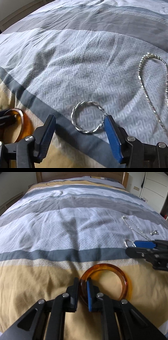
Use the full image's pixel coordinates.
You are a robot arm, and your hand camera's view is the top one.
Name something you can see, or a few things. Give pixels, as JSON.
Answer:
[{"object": "twisted silver bracelet", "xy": [86, 119]}, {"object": "silver chain necklace", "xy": [156, 96]}]

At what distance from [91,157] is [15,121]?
0.120 meters

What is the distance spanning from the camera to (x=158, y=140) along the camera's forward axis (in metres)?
0.087

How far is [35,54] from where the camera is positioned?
0.223 meters

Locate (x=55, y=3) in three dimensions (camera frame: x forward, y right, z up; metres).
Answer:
(0.714, -0.224, 0.677)

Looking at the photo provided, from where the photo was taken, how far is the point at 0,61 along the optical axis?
270 mm

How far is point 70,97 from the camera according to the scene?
142 millimetres

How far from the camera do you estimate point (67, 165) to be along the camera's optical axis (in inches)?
3.67

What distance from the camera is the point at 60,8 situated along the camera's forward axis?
0.500 metres

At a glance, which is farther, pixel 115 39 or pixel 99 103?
pixel 115 39

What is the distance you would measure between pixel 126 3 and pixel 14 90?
0.530 meters

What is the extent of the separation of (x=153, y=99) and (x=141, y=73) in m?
0.043

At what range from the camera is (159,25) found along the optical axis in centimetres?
21.2

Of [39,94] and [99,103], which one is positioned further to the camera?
[39,94]

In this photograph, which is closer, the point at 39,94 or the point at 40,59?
the point at 39,94

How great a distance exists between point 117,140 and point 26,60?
0.778 feet

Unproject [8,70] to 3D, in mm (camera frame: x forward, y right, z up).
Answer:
(225, -187, 35)

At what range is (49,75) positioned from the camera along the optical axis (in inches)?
6.89
